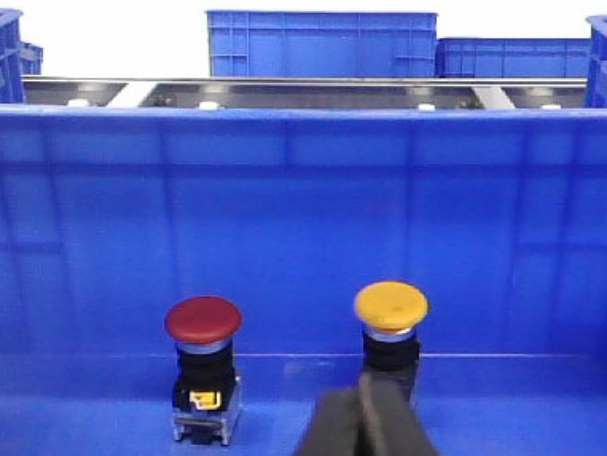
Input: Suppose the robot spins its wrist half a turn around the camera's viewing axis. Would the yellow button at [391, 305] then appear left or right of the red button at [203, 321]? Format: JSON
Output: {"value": "left"}
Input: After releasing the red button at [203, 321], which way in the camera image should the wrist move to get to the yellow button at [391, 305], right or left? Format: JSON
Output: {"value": "right"}
